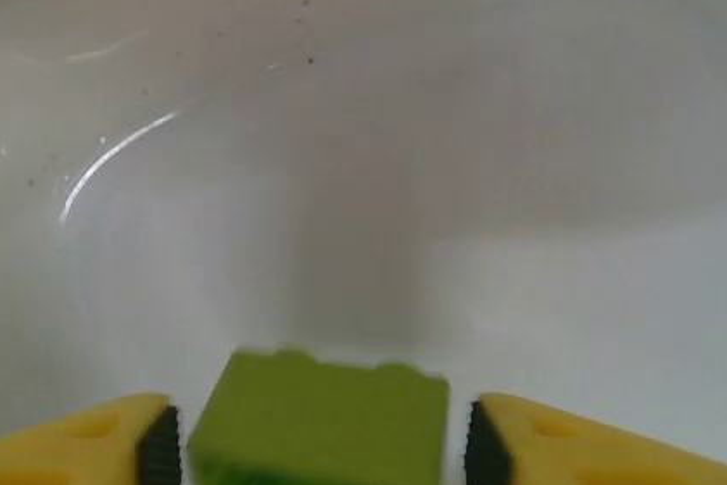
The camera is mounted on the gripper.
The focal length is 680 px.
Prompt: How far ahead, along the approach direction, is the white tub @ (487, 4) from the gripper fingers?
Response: 3.6cm

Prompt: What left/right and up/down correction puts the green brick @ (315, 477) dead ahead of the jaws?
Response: left by 0.1cm / down by 0.3cm

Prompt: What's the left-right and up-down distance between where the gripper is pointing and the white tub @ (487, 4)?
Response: right by 2.5cm / up by 5.0cm

